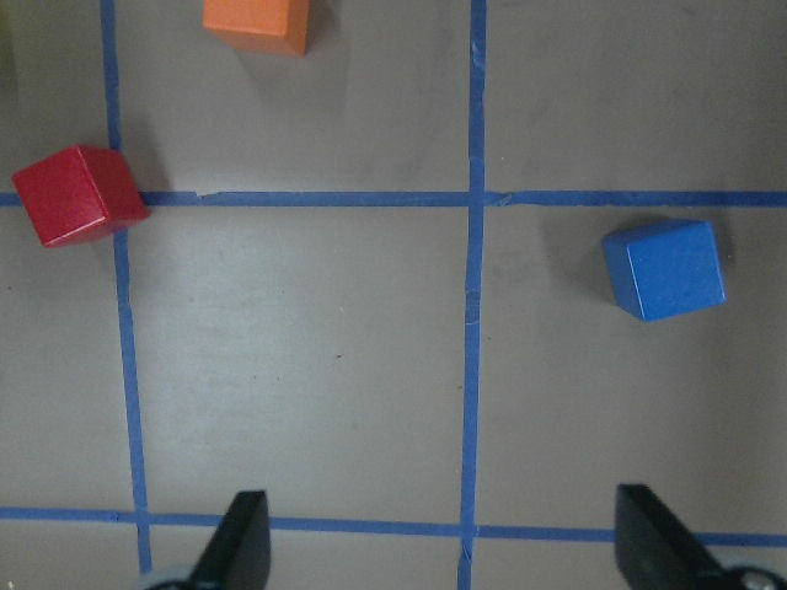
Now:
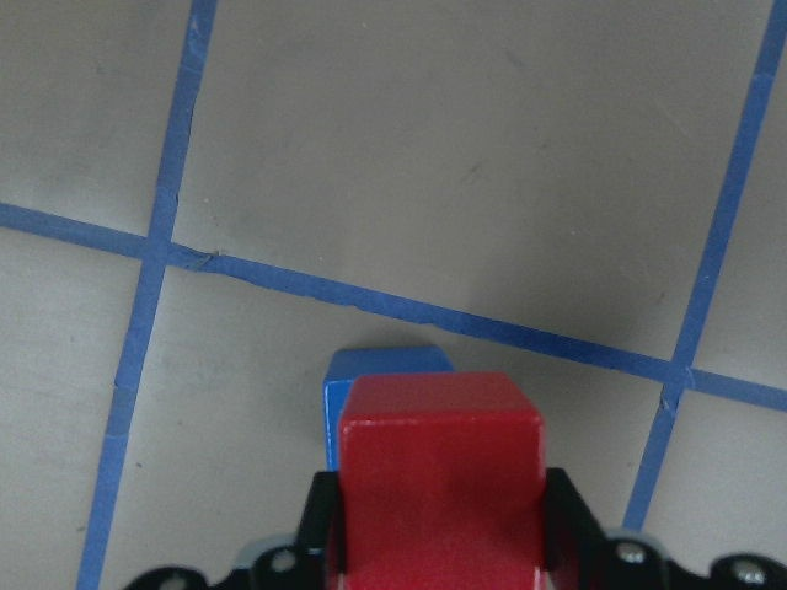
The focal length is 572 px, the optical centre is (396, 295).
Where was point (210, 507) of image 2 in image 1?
[539, 356]
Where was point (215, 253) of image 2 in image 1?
[514, 191]
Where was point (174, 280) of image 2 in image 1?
[490, 215]
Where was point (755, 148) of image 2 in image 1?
out of view
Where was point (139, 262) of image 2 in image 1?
[467, 208]
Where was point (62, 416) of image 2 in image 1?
[436, 317]
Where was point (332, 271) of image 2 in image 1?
[592, 184]
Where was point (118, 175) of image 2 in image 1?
[444, 156]
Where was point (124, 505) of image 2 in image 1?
[484, 366]
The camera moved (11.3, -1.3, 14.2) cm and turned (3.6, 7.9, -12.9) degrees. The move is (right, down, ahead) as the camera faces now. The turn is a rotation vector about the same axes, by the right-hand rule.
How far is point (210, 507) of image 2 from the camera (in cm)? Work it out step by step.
Match in image 1: (539, 356)
Lens distortion: small
Corrected for the turn = (539, 356) rotated by (-3.6, -7.9, 12.9) degrees = (438, 412)
Parallax in x = 438 - 210 = 228 px
Pixels from centre = 438 - 396 = 42 px
Depth = (focal length × move right - pixels from centre × move ahead) / parallax = (572 × 11.3 - 42 × 14.2) / 228 = (6463.6 - 596.4) / 228 = 5867.2 / 228 = 25.7 cm
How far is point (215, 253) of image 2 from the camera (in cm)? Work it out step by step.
Match in image 1: (514, 191)
Lens distortion: small
Corrected for the turn = (514, 191) rotated by (-3.6, -7.9, 12.9) degrees = (449, 249)
Parallax in x = 449 - 215 = 234 px
Pixels from centre = 449 - 396 = 53 px
Depth = (focal length × move right - pixels from centre × move ahead) / parallax = (572 × 11.3 - 53 × 14.2) / 234 = (6463.6 - 752.6) / 234 = 5711 / 234 = 24.4 cm
